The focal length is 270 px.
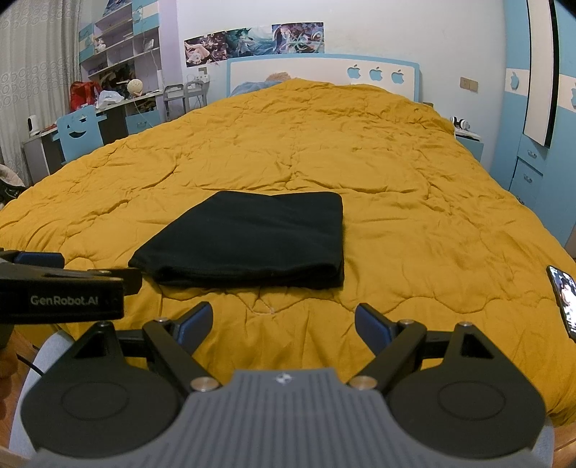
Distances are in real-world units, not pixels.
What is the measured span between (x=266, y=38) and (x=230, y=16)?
1.342 feet

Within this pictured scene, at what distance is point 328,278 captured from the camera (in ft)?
0.862

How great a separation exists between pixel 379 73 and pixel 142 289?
6.942 feet

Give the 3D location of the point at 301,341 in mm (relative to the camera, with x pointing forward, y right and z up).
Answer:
(226, 14, -88)

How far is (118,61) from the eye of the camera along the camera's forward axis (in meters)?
1.837

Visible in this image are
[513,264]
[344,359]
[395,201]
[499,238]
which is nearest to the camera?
[344,359]

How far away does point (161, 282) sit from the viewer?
0.261m

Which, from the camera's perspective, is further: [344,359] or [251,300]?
[251,300]

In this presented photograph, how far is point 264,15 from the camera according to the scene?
160.6 cm

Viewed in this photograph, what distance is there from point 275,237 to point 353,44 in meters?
2.065

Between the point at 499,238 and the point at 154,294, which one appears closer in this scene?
the point at 154,294

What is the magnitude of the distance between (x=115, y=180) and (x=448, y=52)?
232.4 cm

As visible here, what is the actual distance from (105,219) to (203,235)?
0.742 ft

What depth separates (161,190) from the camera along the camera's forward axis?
55.4 cm

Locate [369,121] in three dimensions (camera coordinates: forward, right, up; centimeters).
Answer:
(118.2, 41.0, 58.8)

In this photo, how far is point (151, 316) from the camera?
0.818 feet

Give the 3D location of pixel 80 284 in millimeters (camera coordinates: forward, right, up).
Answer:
(104, -102, -21)

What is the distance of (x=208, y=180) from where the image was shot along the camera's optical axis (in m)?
0.612

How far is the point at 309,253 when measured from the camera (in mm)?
282

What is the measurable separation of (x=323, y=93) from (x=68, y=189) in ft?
4.803

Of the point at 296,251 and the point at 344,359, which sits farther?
the point at 296,251

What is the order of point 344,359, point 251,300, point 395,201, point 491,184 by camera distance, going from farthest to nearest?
1. point 491,184
2. point 395,201
3. point 251,300
4. point 344,359

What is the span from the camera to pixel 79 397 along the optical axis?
42 mm
